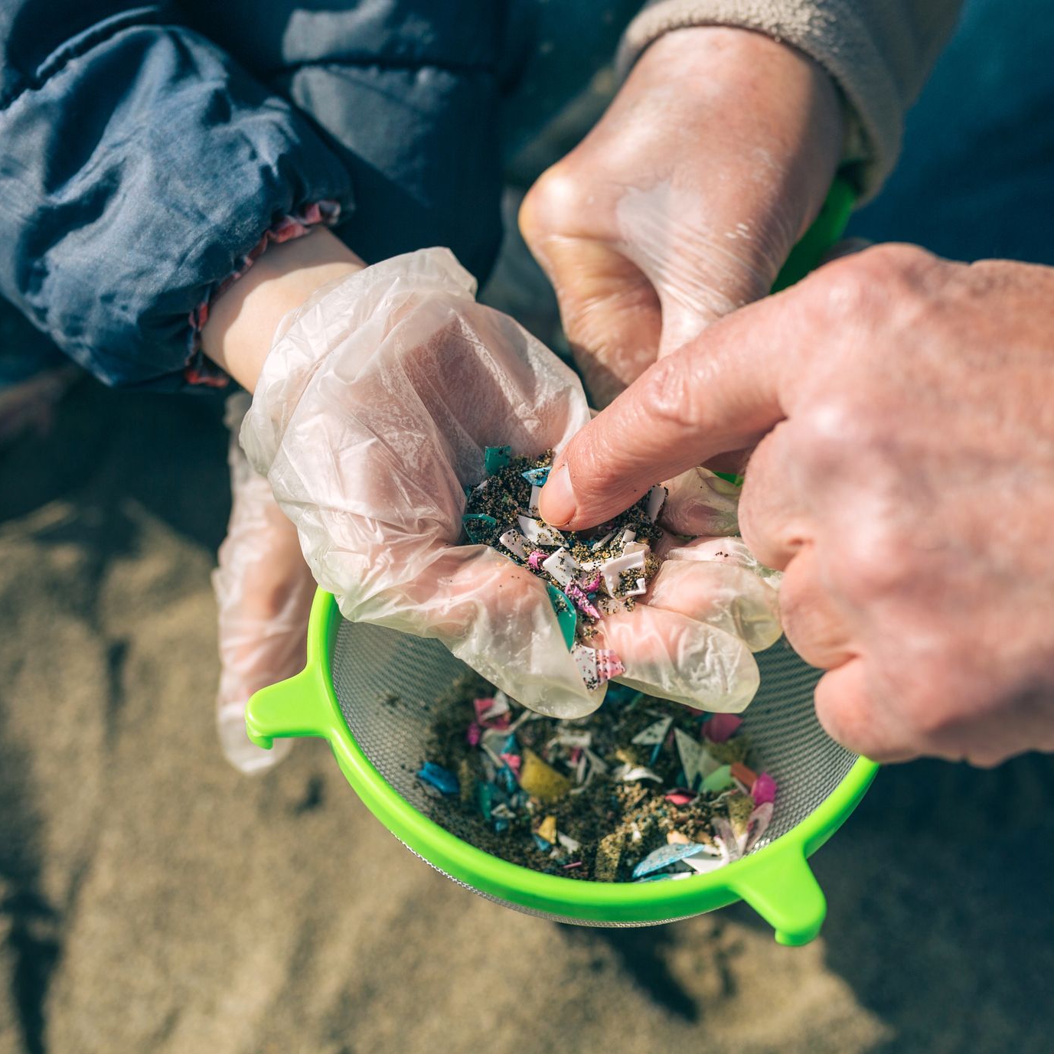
What's the range from the camera to the wrinkled glove at (409,468)? Estimated at 248 mm.
